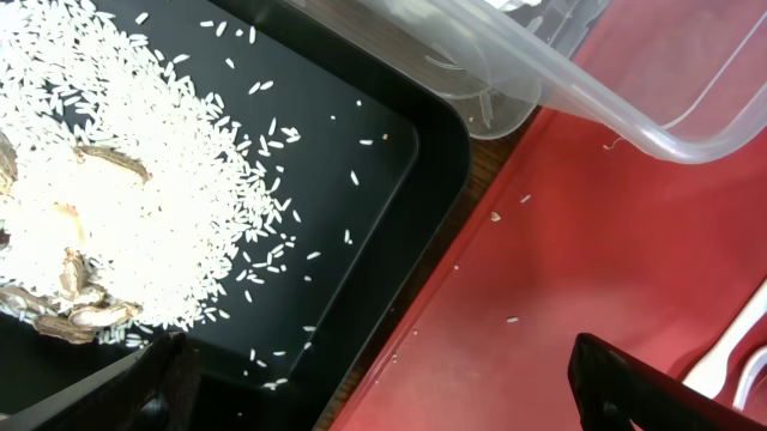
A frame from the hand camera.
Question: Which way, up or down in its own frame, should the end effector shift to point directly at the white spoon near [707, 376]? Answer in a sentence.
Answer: In gripper coordinates, pointing straight at the white spoon near [707, 376] requires the gripper to move down.

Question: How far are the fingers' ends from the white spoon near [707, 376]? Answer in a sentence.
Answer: The distance separating the white spoon near [707, 376] from the fingertips is 28.6 cm.

